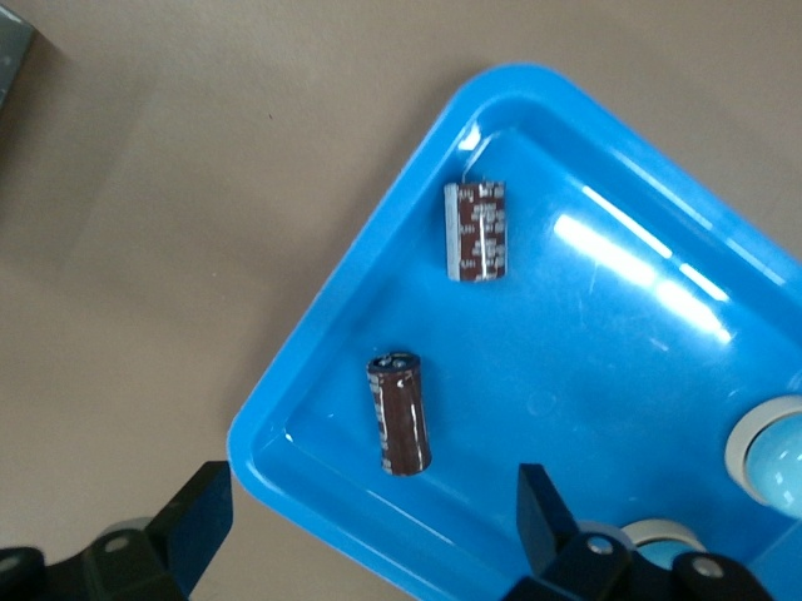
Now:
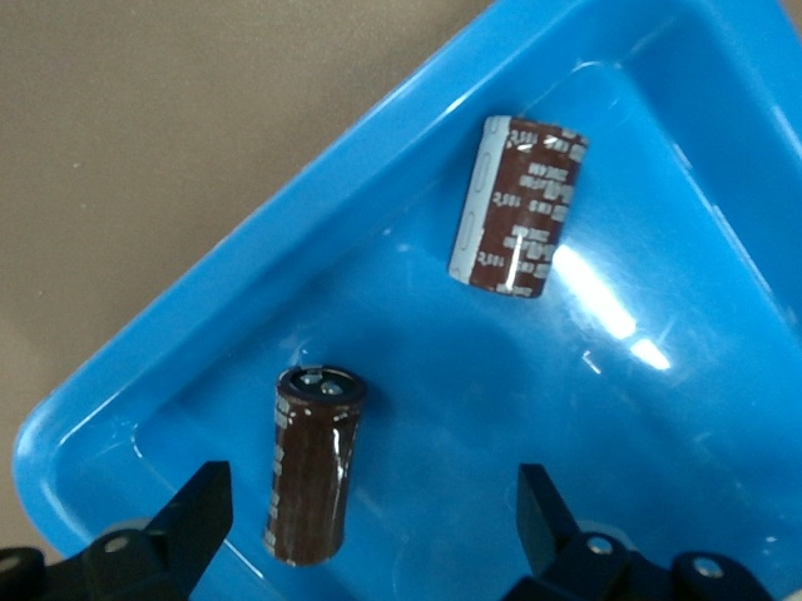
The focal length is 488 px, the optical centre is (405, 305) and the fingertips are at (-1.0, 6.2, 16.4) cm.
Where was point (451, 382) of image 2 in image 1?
[469, 341]
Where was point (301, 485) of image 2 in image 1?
[396, 424]
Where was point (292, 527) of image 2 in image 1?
[398, 452]
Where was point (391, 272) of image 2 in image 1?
[416, 285]
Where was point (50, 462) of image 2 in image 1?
[248, 450]
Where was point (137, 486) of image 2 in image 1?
[294, 459]
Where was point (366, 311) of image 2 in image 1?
[407, 312]
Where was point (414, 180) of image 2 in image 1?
[414, 230]
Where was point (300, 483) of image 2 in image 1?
[395, 424]
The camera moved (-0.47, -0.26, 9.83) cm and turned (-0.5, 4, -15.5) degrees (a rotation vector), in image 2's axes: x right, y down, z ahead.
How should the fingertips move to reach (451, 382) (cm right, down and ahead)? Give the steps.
Same point in image 1: (469, 341)
Lens distortion: small
Without the rotation = (469, 341) rotated by (0.5, -4, 15.5) degrees = (424, 348)
Parallax in y = 348 - 382 = -34 px
Pixels from centre = 348 - 305 = 43 px
Depth = (focal length * move down - pixels from centre * move ahead) / parallax = (488 * (-0.26) - 43 * 9.83) / (-34) = (-126.88 - 422.69) / (-34) = -549.57 / (-34) = 16.2 cm
Right of the camera = (x - centre x) * depth / focal length = (451 - 405) * 16.2 / 488 = 1.5 cm
Down from the camera = (y - centre y) * depth / focal length = (382 - 305) * 16.2 / 488 = 2.6 cm
From the fingertips = (right, down, depth) - fingertips = (1.5, 2.6, 16.2) - (-1.0, 6.2, 16.4) = (2.5, -3.6, -0.2) cm
Would the fingertips close on that exact spot? no
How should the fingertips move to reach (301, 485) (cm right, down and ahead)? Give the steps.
Same point in image 1: (396, 424)
Lens distortion: small
Without the rotation = (396, 424) rotated by (0.5, -4, 15.5) degrees = (331, 409)
Parallax in y = 409 - 485 = -76 px
Pixels from centre = 409 - 305 = 104 px
Depth = (focal length * move down - pixels from centre * move ahead) / parallax = (488 * (-0.26) - 104 * 9.83) / (-76) = (-126.88 - 1022.32) / (-76) = -1149.2 / (-76) = 15.1 cm
Right of the camera = (x - centre x) * depth / focal length = (301 - 405) * 15.1 / 488 = -3.2 cm
Down from the camera = (y - centre y) * depth / focal length = (485 - 305) * 15.1 / 488 = 5.6 cm
From the fingertips = (right, down, depth) - fingertips = (-3.2, 5.6, 15.1) - (-1.0, 6.2, 16.4) = (-2.2, -0.6, -1.3) cm
Would the fingertips close on that exact spot? maybe
